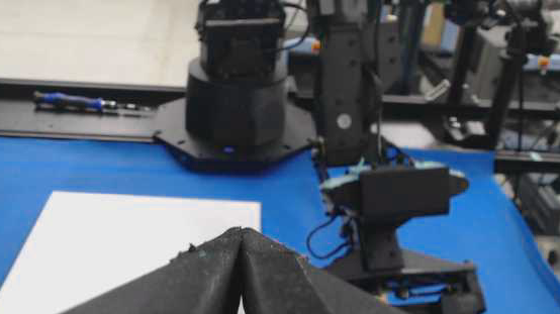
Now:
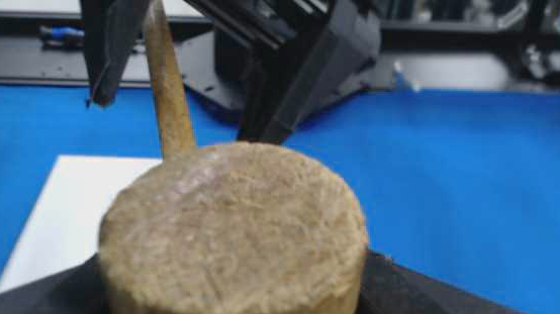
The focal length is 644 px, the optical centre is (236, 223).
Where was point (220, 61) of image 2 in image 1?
[190, 121]
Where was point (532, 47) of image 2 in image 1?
[453, 116]
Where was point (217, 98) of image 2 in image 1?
[188, 149]
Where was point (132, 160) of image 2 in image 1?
[114, 196]
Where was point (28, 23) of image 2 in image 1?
[23, 89]
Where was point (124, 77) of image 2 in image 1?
[106, 132]
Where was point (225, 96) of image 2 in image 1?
[195, 148]
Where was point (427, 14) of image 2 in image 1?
hidden
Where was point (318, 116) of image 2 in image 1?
[272, 166]
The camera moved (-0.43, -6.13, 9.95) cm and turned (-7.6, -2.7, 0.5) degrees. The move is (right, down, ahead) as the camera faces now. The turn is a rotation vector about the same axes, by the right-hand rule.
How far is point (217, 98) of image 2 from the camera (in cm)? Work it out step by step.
In image 1: (188, 149)
Lens distortion: small
Corrected for the turn = (188, 149) rotated by (7.6, 2.7, -0.5) degrees = (217, 61)
Shift in y = 61 - 98 = -37 px
Pixels from centre = 61 - 223 = -162 px
Depth = (focal length × move down - pixels from centre × move ahead) / shift = (644 × (-6.13) - (-162) × 9.95) / (-37) = (-3947.72 - (-1611.9)) / (-37) = -2335.82 / (-37) = 63.1 cm
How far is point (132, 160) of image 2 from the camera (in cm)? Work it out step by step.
In image 1: (114, 196)
Lens distortion: small
Corrected for the turn = (114, 196) rotated by (7.6, 2.7, -0.5) degrees = (143, 111)
Shift in y = 111 - 160 = -49 px
Pixels from centre = 111 - 223 = -112 px
Depth = (focal length × move down - pixels from centre × move ahead) / shift = (644 × (-6.13) - (-112) × 9.95) / (-49) = (-3947.72 - (-1114.4)) / (-49) = -2833.32 / (-49) = 57.8 cm
